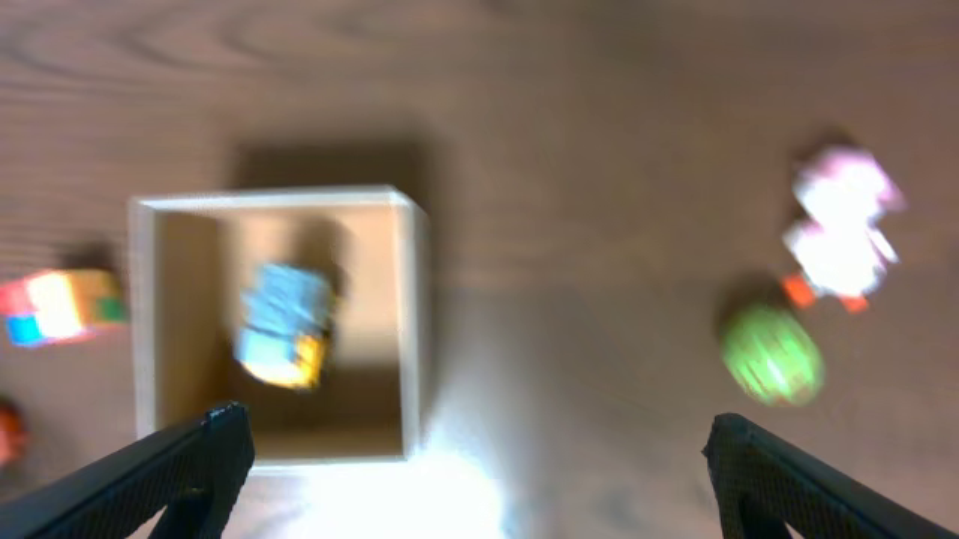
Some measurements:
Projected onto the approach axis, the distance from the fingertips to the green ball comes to 23.2 cm.
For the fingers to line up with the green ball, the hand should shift 21.9 cm right.
